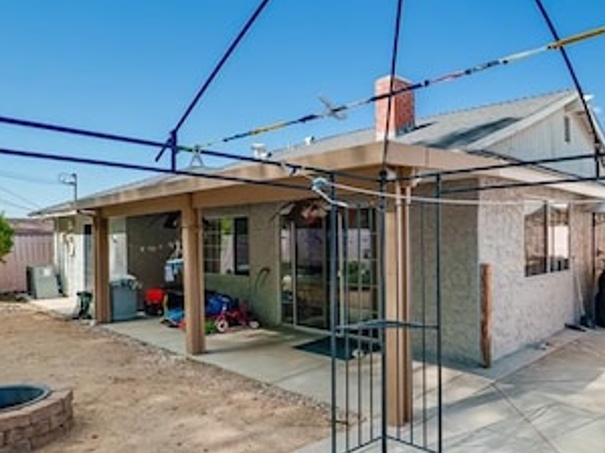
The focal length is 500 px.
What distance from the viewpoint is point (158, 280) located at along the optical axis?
1487 cm

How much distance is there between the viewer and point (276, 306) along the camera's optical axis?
1013cm

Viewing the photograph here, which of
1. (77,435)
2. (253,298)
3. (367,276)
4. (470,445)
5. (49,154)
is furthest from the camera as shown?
(253,298)

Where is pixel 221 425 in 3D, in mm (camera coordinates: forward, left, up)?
(5244, 722, -1993)

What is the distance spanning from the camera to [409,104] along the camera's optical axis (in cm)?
940

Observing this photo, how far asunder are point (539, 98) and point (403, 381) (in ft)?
25.0

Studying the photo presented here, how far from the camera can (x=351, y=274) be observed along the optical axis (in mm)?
8632

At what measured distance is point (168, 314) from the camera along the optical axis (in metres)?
11.4

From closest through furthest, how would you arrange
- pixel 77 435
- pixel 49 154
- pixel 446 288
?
pixel 49 154, pixel 77 435, pixel 446 288

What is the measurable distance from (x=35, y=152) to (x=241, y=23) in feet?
5.04

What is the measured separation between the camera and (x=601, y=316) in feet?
28.8

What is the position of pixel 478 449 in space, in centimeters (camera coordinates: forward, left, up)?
(405, -154, -193)

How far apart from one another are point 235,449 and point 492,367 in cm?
357

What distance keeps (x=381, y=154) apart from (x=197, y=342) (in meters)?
5.14

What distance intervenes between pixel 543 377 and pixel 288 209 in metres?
5.36

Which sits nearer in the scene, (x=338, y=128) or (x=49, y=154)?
(x=49, y=154)

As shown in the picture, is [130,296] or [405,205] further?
[130,296]

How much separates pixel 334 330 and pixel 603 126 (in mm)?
10625

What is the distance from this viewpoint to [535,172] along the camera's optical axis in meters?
6.96

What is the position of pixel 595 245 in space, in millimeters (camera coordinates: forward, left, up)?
(9782, -6437, -436)

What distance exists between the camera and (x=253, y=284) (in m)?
10.7

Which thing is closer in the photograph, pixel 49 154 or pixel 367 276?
pixel 49 154

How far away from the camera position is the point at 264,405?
574cm
